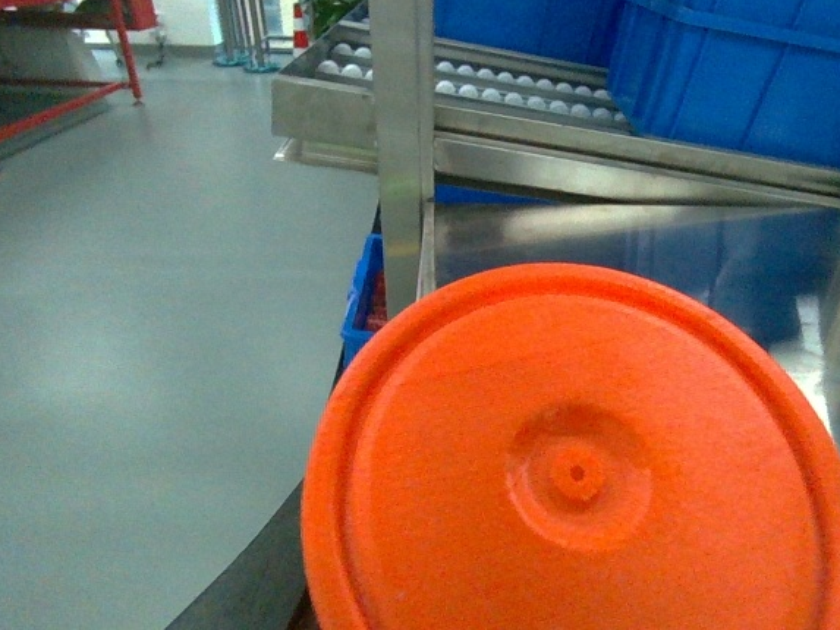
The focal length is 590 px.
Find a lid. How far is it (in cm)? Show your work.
Pixel: (560, 446)
Endpoints: (314, 447), (833, 447)
Size in pixels = 833 - 314 = 519 px
True size ≈ 6.0 cm
Distance from the camera = focal length × true size / size in pixels = 590 × 6.0 / 519 = 6.8 cm
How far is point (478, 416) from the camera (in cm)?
7.0
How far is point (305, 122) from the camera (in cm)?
70.9
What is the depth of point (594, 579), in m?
0.07
